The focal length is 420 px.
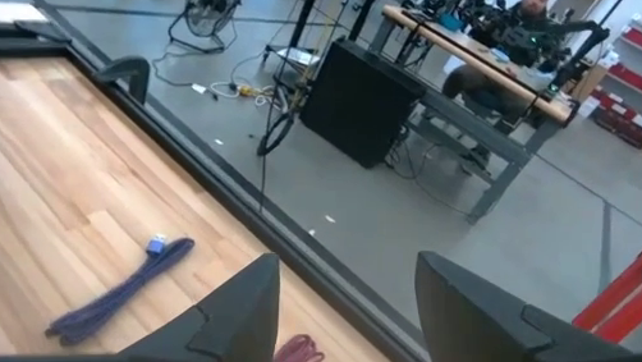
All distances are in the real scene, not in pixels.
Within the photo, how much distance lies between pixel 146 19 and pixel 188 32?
1.040 ft

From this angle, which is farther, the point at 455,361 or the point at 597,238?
the point at 597,238

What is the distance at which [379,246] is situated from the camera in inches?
84.16

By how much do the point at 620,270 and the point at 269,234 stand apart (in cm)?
352.5

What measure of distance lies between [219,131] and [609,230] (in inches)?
135.19

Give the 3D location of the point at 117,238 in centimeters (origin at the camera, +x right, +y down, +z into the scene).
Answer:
(-22.2, 6.3, 44.5)

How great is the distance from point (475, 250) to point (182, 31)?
268.9 centimetres

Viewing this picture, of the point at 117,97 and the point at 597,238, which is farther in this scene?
the point at 597,238

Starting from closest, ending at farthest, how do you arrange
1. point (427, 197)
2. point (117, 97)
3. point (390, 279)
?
point (117, 97) → point (390, 279) → point (427, 197)

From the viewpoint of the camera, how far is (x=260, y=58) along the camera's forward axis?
3517mm

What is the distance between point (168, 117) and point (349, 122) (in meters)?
1.092

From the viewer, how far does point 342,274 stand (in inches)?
73.03

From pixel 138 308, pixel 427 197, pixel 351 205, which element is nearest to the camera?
pixel 138 308

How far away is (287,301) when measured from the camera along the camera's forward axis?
0.478m

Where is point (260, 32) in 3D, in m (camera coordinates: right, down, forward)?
(-0.581, -1.410, 4.009)

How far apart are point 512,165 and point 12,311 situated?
2647 mm

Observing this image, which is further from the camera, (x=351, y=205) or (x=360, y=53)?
(x=360, y=53)

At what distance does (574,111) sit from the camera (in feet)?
7.970

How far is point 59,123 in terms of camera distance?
550 millimetres

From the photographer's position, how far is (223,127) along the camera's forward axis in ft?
7.931

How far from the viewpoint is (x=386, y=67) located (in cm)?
257.3

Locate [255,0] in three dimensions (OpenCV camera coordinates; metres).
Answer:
(-0.749, -2.040, 4.776)

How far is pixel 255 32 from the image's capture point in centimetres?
396.0
